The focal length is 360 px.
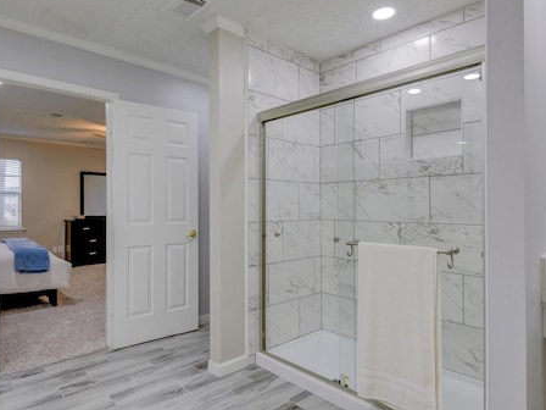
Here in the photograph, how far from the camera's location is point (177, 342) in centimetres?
313

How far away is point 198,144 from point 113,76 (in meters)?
0.97

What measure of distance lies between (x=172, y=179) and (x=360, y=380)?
2253 mm

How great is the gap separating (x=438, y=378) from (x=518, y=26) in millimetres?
1538

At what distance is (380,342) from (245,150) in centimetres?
158

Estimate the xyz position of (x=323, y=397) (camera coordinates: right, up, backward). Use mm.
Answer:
(307, -1206, -2296)

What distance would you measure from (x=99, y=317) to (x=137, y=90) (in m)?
2.42

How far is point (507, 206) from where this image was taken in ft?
4.75

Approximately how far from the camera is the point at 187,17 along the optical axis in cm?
249

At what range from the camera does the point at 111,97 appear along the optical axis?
294 cm

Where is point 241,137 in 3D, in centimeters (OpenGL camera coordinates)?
(-25, 51, -271)

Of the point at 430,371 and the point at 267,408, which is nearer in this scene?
the point at 430,371

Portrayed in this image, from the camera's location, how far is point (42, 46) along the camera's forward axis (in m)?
2.57

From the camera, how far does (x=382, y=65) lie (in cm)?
296

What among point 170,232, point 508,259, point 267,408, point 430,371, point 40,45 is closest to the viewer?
point 508,259

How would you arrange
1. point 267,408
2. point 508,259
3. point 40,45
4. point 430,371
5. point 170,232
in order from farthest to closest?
point 170,232, point 40,45, point 267,408, point 430,371, point 508,259

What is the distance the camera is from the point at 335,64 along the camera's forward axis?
10.8 feet

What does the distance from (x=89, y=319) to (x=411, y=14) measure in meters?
4.03

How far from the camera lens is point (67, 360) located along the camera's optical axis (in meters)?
2.71

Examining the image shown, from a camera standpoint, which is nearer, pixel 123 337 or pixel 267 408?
pixel 267 408

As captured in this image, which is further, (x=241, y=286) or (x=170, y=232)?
(x=170, y=232)

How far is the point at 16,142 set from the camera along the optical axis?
251 inches

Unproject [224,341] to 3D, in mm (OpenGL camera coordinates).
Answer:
(-359, -985, -2581)
